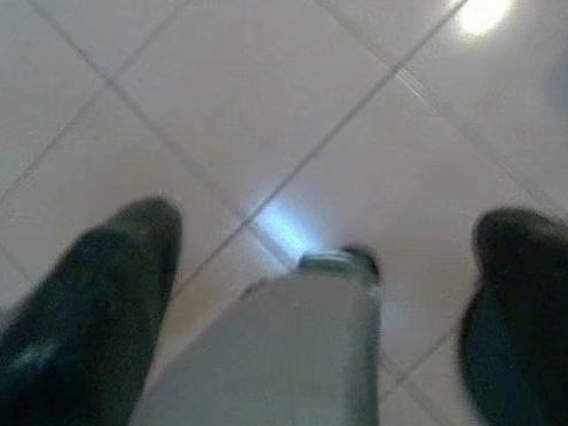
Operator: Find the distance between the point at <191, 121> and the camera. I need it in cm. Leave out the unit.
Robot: 64.8
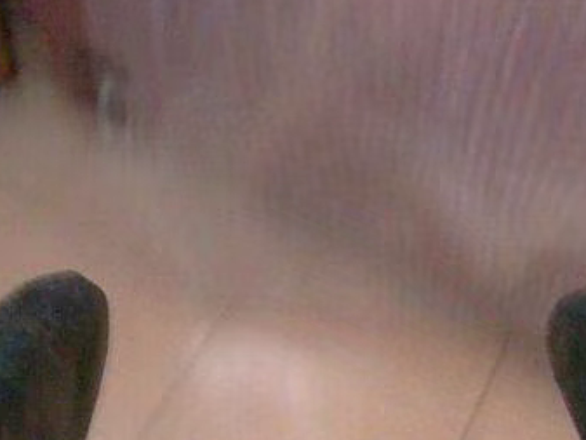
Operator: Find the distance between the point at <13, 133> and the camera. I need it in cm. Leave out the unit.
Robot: 95.7
